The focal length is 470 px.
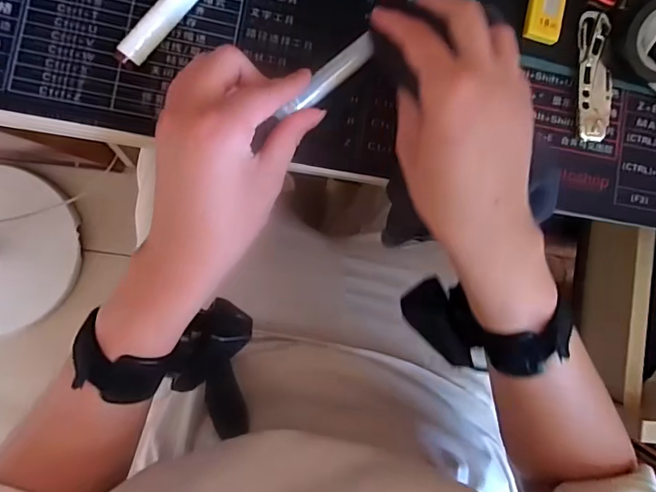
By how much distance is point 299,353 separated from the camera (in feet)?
1.54

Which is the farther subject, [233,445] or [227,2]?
[233,445]

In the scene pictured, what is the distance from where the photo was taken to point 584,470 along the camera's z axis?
0.963 ft

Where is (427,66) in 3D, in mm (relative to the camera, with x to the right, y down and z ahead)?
(53, -96, 238)

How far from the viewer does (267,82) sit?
0.26 metres

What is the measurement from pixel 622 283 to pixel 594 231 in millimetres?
61

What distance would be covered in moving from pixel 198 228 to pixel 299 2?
16.1cm

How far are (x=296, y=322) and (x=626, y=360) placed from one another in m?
0.30

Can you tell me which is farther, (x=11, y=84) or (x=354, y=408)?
(x=354, y=408)

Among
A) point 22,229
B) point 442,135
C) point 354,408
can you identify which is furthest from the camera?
point 22,229

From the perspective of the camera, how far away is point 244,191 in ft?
0.82

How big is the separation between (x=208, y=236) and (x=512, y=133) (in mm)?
174

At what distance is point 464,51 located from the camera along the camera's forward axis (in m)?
0.24

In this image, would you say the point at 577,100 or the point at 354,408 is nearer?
the point at 577,100

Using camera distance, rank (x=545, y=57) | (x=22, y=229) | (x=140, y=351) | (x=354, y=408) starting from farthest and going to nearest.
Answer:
(x=22, y=229)
(x=354, y=408)
(x=545, y=57)
(x=140, y=351)

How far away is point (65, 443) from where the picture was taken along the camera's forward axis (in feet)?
1.02

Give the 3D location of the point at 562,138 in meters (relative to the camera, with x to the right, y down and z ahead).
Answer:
(0.165, -0.075, 0.312)

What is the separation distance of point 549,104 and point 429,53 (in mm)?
122

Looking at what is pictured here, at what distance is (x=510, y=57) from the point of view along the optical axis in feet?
0.82

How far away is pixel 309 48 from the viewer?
29.2 centimetres

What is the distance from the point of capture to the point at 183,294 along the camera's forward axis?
0.865ft

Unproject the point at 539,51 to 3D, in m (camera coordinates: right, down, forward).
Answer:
(0.146, -0.134, 0.301)
